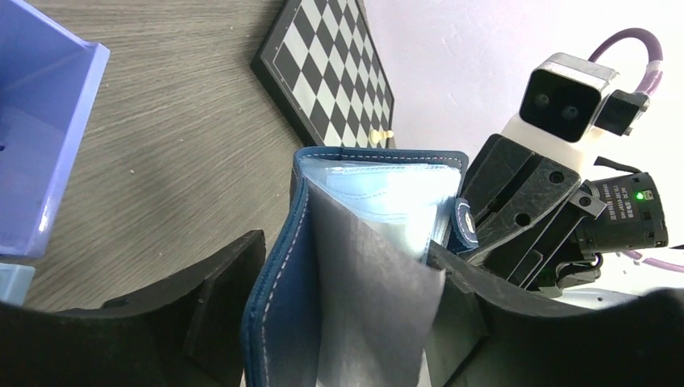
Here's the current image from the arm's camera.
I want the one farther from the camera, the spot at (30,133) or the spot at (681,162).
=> spot at (681,162)
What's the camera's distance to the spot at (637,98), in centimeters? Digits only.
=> 18.9
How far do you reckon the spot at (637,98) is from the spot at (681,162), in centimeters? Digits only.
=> 62.8
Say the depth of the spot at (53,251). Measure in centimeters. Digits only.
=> 16.4
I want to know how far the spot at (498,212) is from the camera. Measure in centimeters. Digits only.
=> 20.0
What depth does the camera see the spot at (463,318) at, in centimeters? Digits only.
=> 8.5
